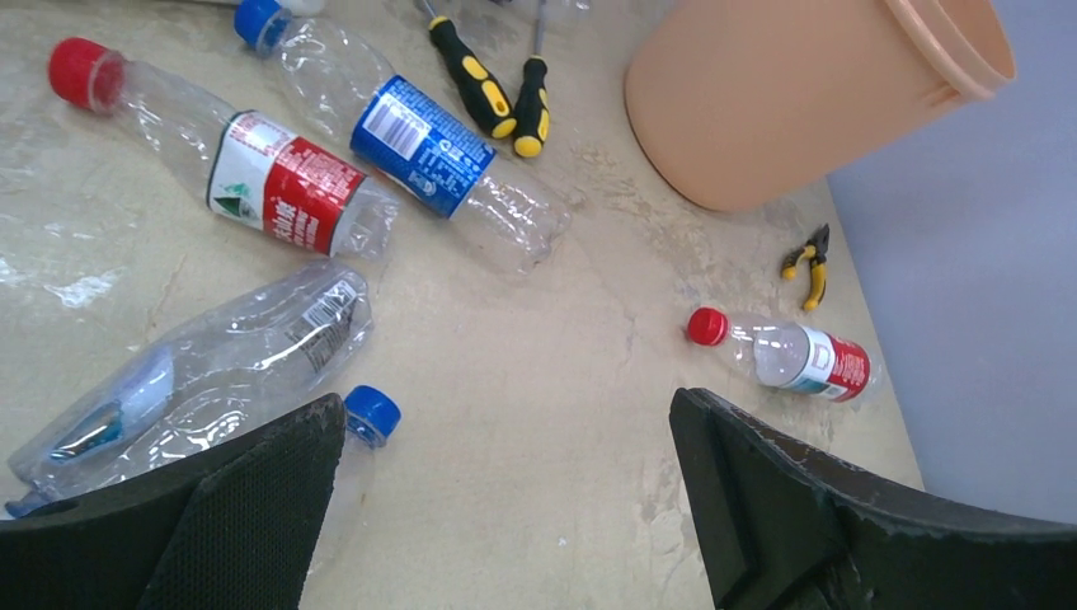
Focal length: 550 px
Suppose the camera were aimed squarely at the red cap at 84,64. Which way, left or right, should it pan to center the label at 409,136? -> right
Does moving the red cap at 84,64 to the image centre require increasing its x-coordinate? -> yes
